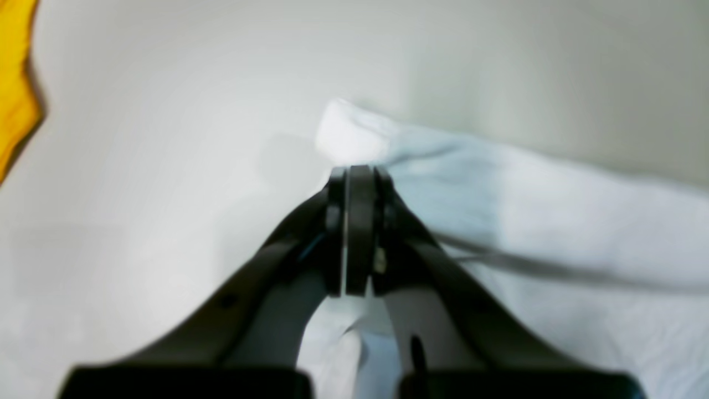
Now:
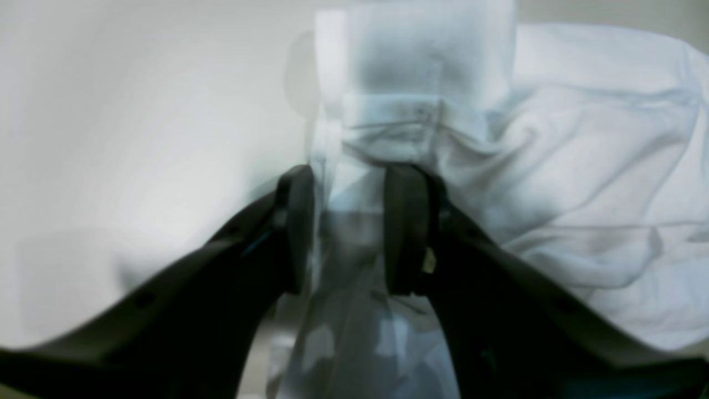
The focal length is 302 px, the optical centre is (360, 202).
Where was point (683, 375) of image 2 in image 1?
on the gripper
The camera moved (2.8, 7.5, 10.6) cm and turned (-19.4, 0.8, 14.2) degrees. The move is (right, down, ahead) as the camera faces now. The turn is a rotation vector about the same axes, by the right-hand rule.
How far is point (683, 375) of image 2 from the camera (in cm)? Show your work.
Match in image 1: it moves with the camera, so can't triangulate
Depth by eye ≈ 4.1 cm
